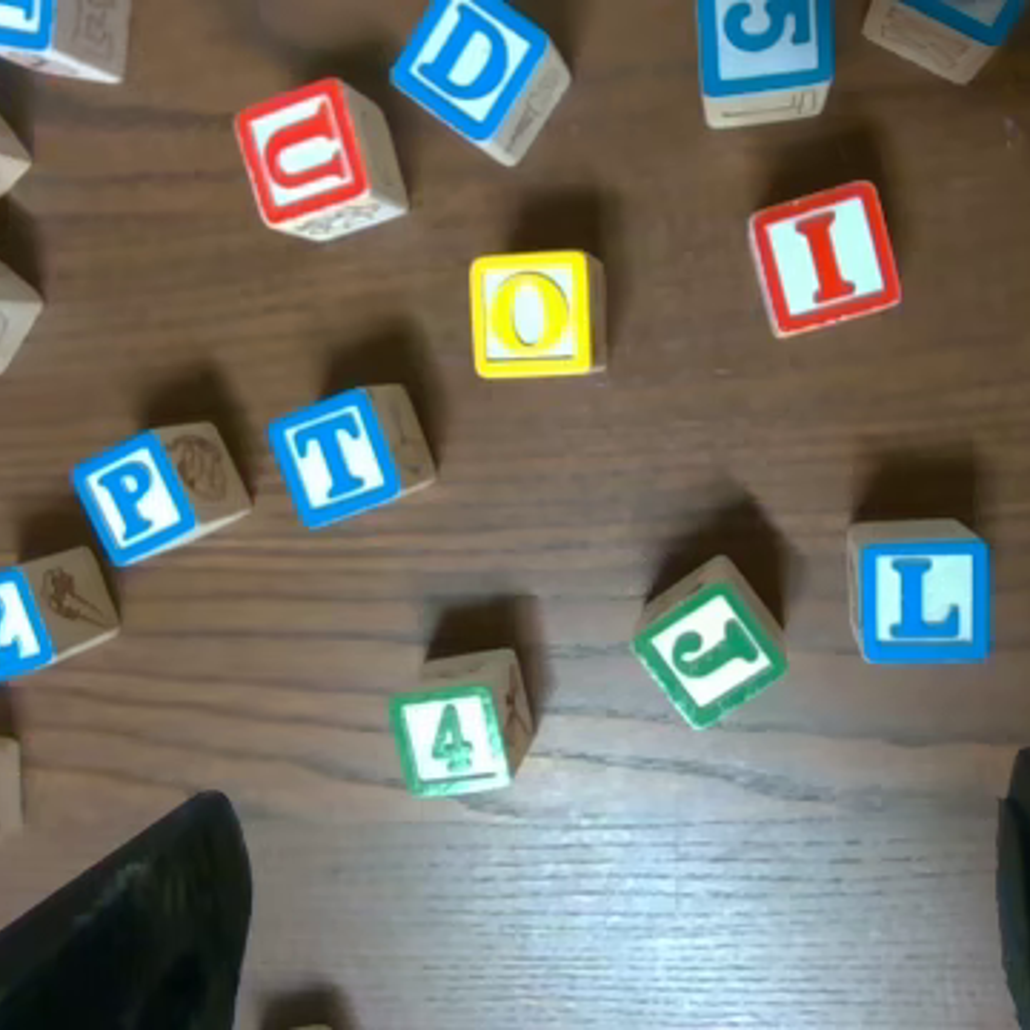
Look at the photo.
On a mirror-reversed display of this view, which side of the red-faced cube seen at (819, 241) would the yellow cube seen at (539, 333) show up on, left or right?
Right
To get the red-faced cube seen at (819, 241) centred in the shot as soon as possible, should the camera turn left or right?
Right
